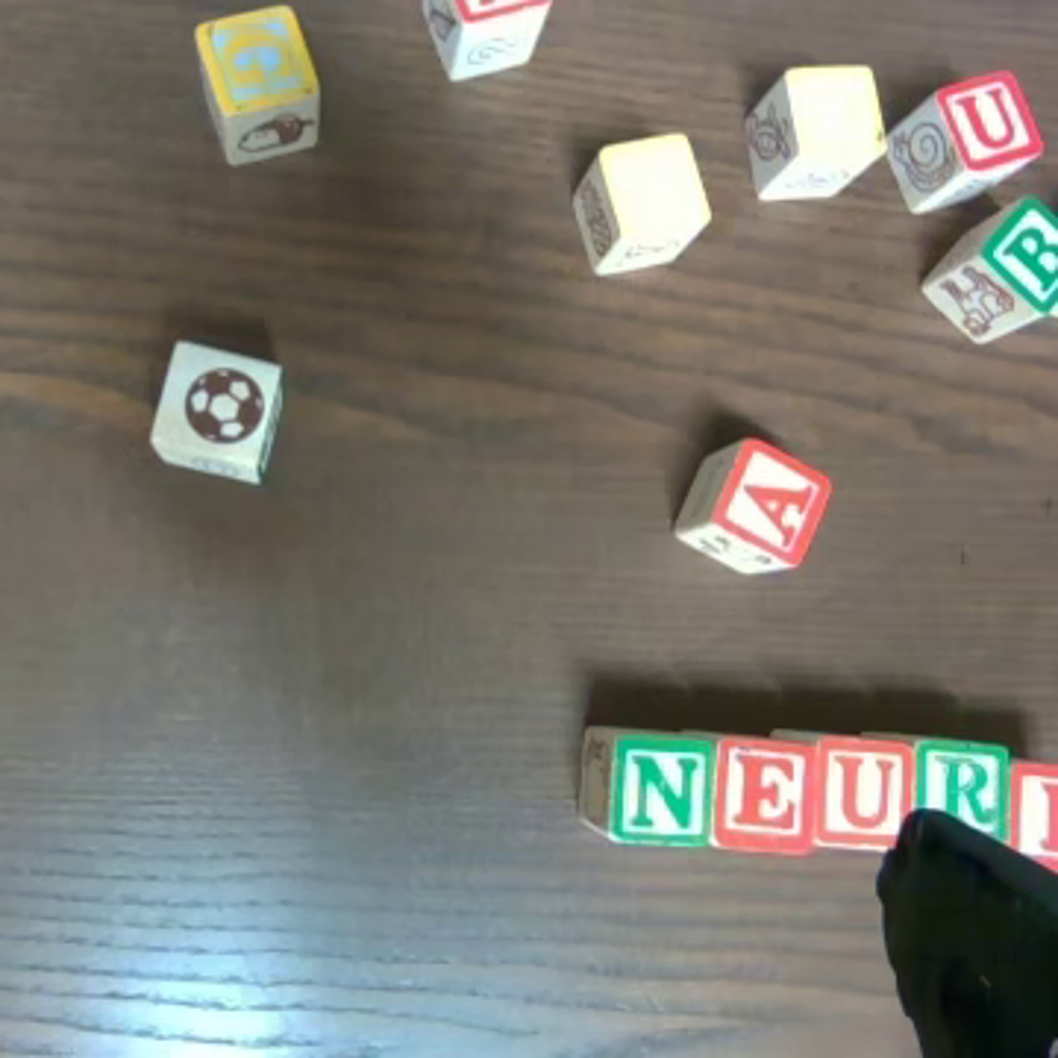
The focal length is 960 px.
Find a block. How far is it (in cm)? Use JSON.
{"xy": [260, 136], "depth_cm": 29.1}
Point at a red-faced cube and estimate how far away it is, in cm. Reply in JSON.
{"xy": [1056, 792], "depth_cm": 27.8}
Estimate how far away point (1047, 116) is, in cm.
34.5
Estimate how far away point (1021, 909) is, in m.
0.073
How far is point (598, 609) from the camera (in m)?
0.300
